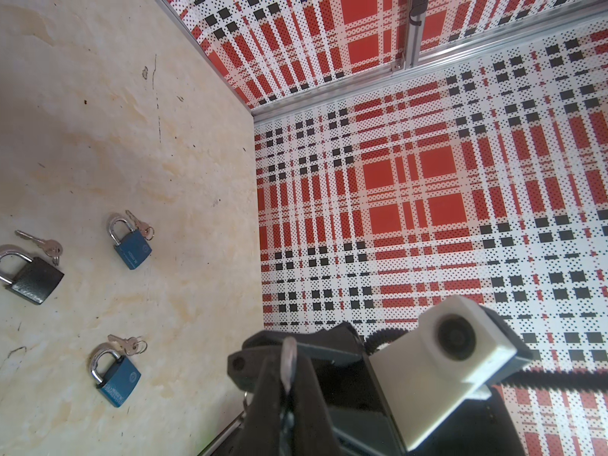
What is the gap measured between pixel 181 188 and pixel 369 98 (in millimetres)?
572

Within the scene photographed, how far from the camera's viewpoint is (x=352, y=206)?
71.0 centimetres

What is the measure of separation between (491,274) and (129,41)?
0.799 m

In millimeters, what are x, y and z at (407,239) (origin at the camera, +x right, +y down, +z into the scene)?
(255, 26, 661)

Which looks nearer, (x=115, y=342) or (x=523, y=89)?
(x=115, y=342)

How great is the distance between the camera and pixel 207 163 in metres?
0.511

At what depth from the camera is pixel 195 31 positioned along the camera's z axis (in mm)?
547

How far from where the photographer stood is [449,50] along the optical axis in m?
0.666

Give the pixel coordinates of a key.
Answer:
(41, 242)

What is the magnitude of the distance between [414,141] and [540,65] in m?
0.303

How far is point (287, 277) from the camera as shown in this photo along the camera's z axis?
0.735 m

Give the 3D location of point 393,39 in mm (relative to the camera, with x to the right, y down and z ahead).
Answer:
(212, -421, 626)

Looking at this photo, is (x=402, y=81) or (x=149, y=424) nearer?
(x=149, y=424)

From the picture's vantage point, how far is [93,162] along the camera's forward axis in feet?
0.951

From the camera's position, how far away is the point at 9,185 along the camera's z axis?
8.47 inches

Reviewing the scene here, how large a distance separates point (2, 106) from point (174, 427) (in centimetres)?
40.7

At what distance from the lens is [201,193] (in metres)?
0.479

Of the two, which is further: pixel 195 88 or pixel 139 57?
pixel 195 88
